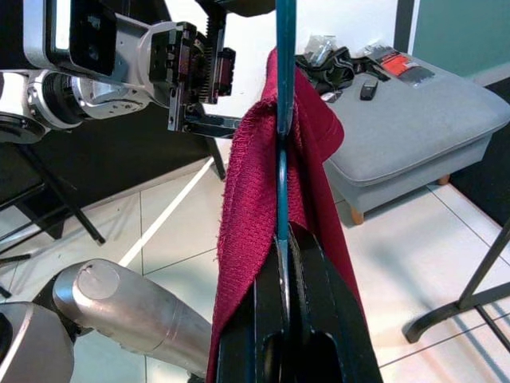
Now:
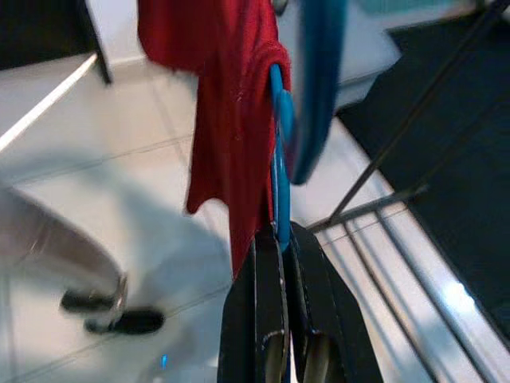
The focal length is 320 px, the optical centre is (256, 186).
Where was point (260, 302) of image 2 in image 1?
on the gripper
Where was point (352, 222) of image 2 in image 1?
[491, 306]
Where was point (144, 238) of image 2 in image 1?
hidden
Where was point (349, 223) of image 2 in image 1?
[487, 308]
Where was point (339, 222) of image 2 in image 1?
[473, 306]
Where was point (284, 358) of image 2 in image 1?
on the gripper
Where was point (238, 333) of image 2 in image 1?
on the gripper
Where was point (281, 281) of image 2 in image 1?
on the gripper
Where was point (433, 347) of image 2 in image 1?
out of view
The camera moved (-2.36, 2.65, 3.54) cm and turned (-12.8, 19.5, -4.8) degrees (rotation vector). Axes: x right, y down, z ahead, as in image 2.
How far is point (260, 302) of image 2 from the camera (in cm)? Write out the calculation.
In image 1: it moves with the camera, so can't triangulate
Estimated depth: about 7.0 cm
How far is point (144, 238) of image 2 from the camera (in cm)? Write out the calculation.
In image 1: hidden, so can't triangulate
Estimated depth: about 92.4 cm
